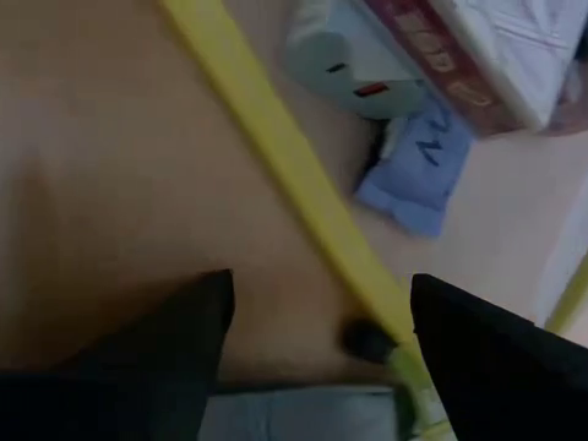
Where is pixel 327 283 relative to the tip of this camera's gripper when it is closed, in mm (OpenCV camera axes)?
(5, 1, 17)

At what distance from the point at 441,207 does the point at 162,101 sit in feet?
0.346

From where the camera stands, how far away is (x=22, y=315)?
8.0 cm

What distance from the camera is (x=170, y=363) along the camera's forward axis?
6.8 centimetres

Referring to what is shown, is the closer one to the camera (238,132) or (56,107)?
(56,107)

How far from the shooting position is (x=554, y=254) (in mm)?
209

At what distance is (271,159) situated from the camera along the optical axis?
0.376ft

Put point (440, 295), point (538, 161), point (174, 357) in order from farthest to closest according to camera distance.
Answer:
point (538, 161) > point (440, 295) > point (174, 357)

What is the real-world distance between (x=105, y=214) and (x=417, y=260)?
10.8 cm

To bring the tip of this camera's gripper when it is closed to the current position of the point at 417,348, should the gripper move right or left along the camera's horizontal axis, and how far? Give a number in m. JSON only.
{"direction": "right", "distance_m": 0.037}

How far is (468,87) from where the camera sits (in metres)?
0.110

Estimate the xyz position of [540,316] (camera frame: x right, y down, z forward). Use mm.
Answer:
(123, 48, 201)

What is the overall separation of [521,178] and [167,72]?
0.546 ft

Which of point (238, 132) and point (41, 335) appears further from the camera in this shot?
point (238, 132)

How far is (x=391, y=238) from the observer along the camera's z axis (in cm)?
14.2

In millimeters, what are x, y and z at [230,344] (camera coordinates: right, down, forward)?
(-17, 34, 107)

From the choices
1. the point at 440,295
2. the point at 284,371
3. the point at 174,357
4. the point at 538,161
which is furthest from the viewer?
the point at 538,161

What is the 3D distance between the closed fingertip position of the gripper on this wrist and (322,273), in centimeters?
1.6

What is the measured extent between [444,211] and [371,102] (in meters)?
0.053

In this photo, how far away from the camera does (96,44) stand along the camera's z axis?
0.288 ft

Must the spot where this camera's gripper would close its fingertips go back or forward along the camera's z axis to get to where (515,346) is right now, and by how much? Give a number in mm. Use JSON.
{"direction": "back", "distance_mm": 42}

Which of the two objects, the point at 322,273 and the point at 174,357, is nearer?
the point at 174,357

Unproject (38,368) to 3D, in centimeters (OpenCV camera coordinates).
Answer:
(-5.4, 3.1, 8.1)

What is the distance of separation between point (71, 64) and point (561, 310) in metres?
0.243

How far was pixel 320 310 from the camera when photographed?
0.408 ft

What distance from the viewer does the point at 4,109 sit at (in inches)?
3.04

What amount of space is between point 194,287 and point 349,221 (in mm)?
59
